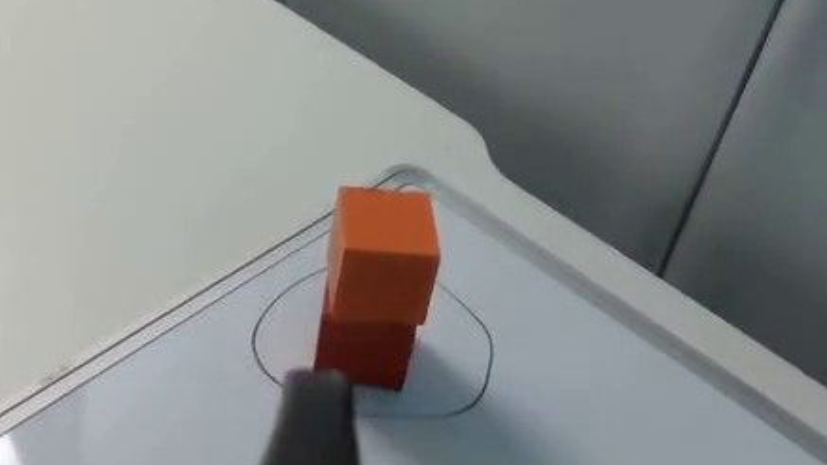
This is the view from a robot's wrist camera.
estimated 3D distance, the orange cube @ 385,235 to the board @ 549,433 (cm): 14.8
the orange cube @ 385,235 span across (cm): 5.4
the orange cube @ 385,235 distance from viewpoint (cm): 57.7
the board depth from viewpoint (cm): 61.8
